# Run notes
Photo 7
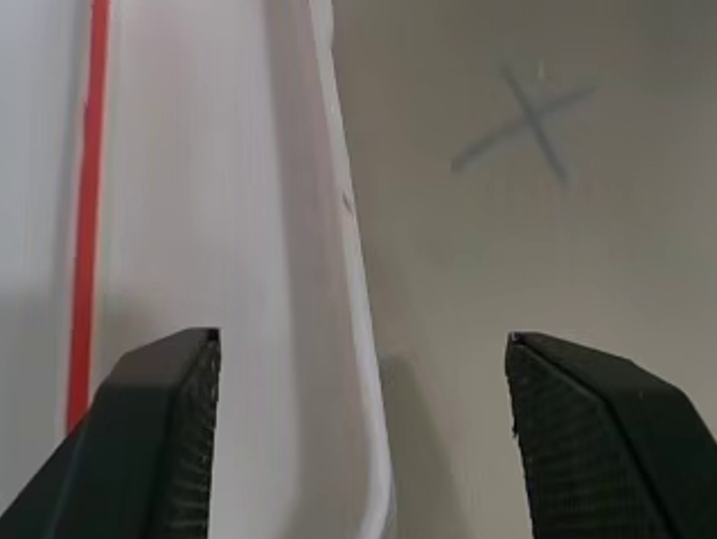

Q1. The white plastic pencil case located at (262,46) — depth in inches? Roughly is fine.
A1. 7 inches.

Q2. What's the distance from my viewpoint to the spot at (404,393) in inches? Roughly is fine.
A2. 5 inches.

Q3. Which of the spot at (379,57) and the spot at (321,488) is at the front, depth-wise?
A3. The spot at (321,488).

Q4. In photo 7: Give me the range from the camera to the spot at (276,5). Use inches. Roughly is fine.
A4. 7 inches.

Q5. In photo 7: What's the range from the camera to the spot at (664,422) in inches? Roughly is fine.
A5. 3 inches.

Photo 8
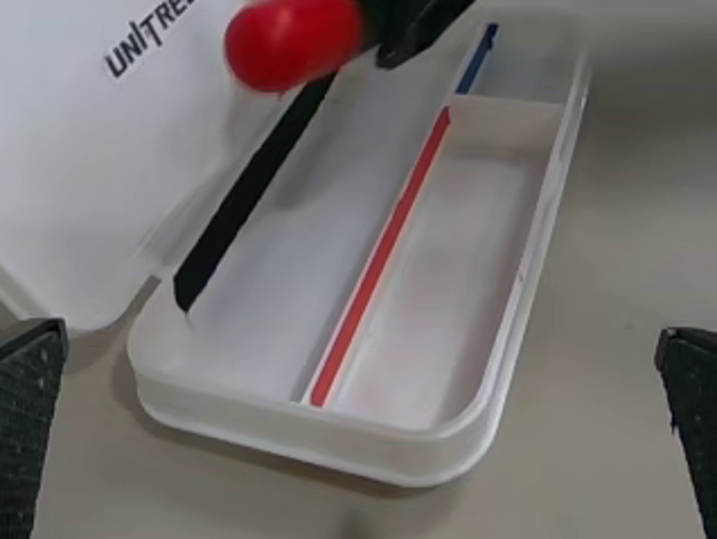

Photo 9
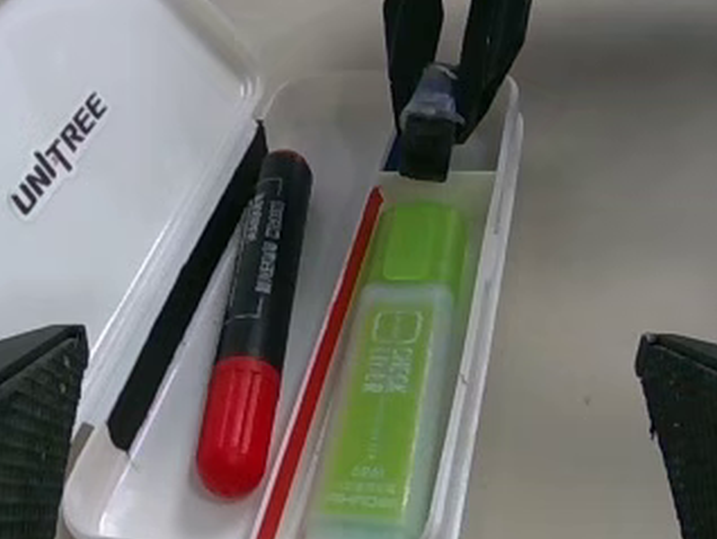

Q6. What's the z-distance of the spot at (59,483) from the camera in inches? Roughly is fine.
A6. 4 inches.

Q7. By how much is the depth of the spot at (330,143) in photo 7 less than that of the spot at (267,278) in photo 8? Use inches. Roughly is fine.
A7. 4 inches.

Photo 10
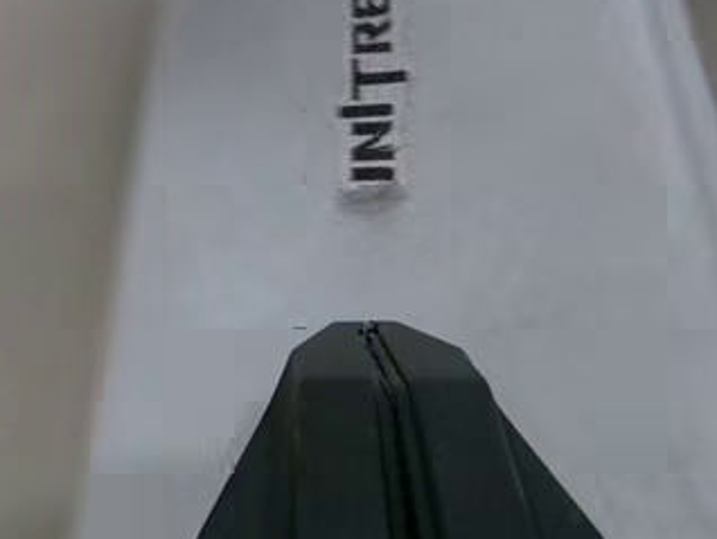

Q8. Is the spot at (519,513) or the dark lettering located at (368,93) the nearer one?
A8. The spot at (519,513).

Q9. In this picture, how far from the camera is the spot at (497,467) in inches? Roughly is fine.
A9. 3 inches.

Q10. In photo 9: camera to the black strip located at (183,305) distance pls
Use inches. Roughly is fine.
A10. 10 inches.

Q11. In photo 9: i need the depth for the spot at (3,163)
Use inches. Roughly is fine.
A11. 9 inches.

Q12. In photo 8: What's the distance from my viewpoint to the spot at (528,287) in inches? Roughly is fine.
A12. 9 inches.

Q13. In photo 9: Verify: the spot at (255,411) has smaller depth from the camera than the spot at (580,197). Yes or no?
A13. Yes.

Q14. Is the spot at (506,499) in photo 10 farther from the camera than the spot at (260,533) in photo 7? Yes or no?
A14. No.

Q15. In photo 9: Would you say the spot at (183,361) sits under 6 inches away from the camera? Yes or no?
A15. No.

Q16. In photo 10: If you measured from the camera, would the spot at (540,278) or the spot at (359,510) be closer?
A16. The spot at (359,510).

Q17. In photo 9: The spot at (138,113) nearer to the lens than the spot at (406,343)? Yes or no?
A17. No.

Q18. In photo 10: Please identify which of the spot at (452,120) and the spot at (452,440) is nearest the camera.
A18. The spot at (452,440).

